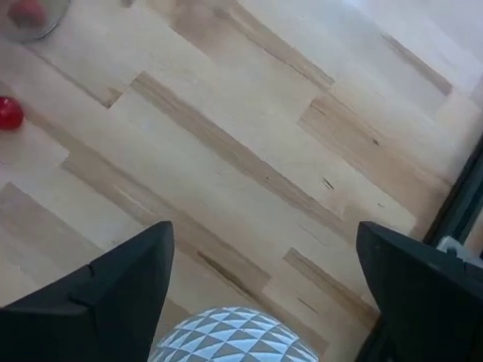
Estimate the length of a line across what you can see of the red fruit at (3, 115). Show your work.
Real size ≈ 2.3 cm
Endpoints: (3, 97), (3, 129)
Size in the image = 129 - 97 = 32 px
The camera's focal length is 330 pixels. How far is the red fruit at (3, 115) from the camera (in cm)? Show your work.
Distance from the camera = focal length · real size / size in the image = 330 · 2.3 / 32 = 23.7 cm
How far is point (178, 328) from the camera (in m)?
0.215
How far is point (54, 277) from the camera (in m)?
0.237
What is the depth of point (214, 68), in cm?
27.9
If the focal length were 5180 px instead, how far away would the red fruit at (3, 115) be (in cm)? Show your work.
Distance from the camera = focal length · real size / size in the image = 5180 · 2.3 / 32 = 372.3 cm
